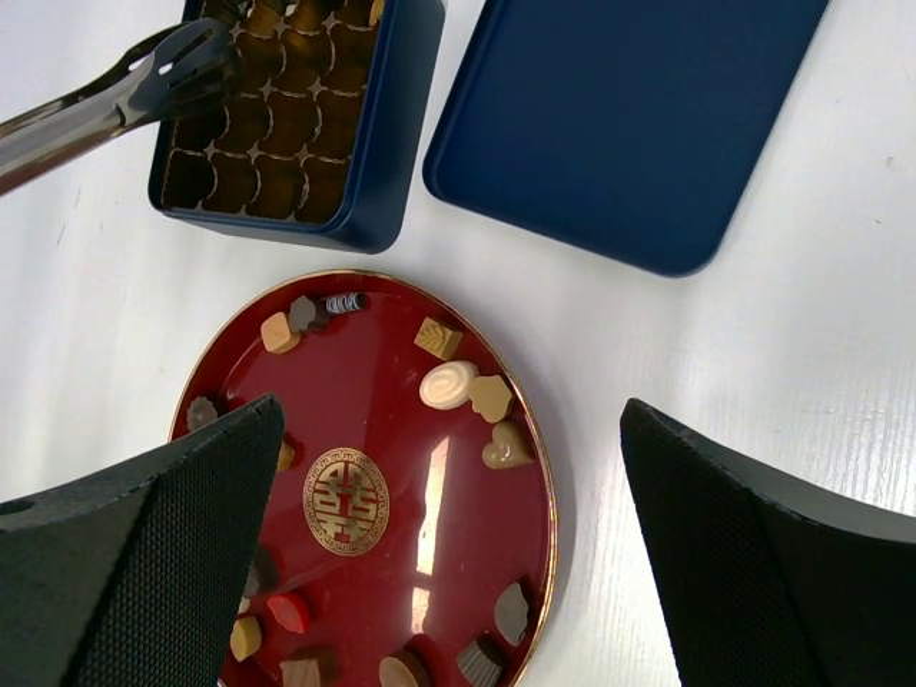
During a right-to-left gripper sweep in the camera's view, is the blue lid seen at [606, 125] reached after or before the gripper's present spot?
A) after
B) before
B
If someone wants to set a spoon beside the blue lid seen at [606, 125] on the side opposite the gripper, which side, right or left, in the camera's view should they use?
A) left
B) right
B
